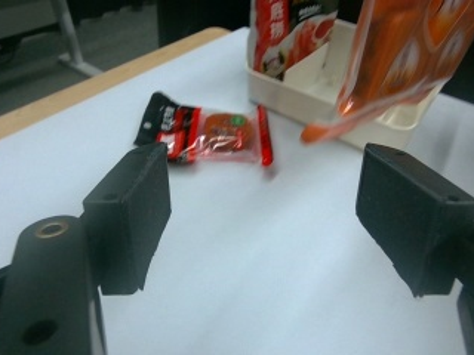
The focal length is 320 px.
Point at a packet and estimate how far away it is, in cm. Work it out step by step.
Pixel: (203, 135)
Endpoints: (142, 124), (269, 141)
Size in pixels = √((269 − 142)² + (141 − 124)²) = 128 px
Physical size ≈ 14.9 cm
Depth = focal length × physical size / size in pixels = 320 × 14.9 / 128 = 37.2 cm
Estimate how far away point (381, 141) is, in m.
0.368
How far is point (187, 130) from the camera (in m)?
0.376
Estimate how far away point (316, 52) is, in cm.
45.1
